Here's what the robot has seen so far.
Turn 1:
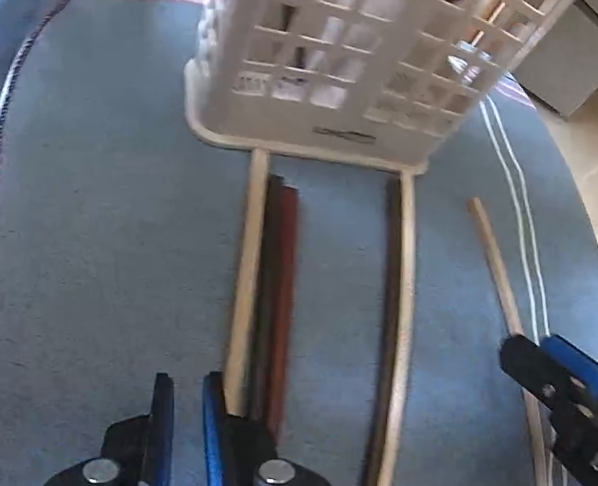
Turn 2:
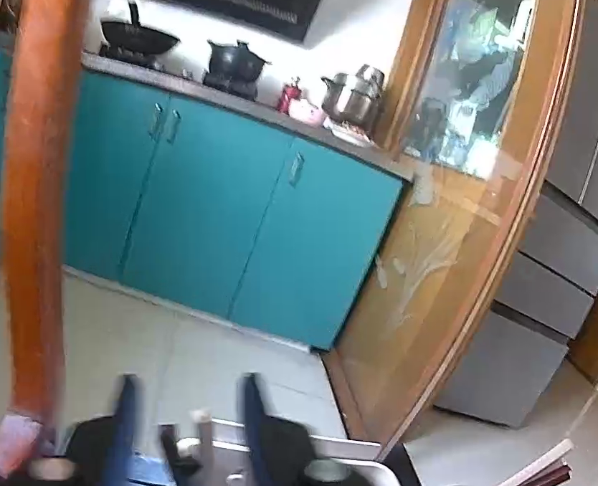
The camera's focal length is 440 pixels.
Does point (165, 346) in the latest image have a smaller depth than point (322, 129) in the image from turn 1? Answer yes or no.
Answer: No
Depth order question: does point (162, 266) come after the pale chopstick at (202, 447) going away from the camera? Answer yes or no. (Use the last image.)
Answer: Yes
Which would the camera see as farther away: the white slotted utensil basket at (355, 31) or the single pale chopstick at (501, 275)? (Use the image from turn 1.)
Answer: The single pale chopstick
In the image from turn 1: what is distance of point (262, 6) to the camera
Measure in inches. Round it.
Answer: 6 inches
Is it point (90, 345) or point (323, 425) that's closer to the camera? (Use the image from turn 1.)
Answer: Point (90, 345)
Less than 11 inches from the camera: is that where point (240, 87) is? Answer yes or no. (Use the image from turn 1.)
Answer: Yes
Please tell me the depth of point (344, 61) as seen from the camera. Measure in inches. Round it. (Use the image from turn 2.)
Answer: 73 inches
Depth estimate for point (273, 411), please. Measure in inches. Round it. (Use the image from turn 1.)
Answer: 6 inches
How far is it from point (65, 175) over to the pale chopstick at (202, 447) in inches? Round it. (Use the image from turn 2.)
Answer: 7 inches
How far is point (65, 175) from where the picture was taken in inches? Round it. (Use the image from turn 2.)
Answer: 9 inches
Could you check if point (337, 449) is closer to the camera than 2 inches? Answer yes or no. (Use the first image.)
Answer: No
